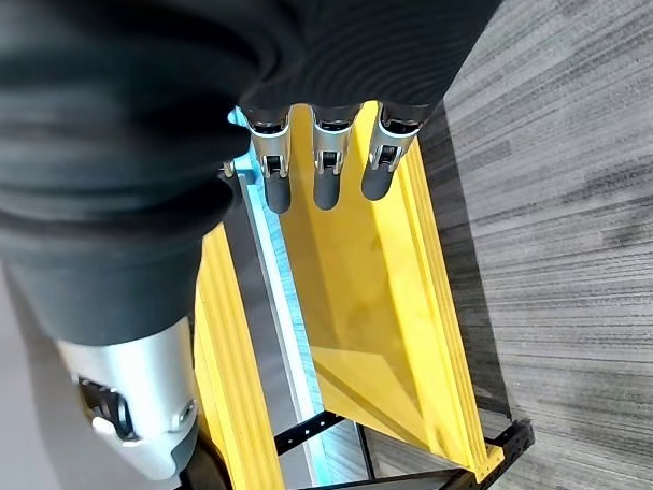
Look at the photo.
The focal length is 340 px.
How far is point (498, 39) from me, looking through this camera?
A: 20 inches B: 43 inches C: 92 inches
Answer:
A
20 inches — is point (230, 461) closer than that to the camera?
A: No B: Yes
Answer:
B
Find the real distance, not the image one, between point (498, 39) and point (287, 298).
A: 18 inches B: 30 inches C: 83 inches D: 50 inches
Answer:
B
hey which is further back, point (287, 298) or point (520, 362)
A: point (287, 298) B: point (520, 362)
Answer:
A
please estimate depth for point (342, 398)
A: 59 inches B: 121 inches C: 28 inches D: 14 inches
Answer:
C
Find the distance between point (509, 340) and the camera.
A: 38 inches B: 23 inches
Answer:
B
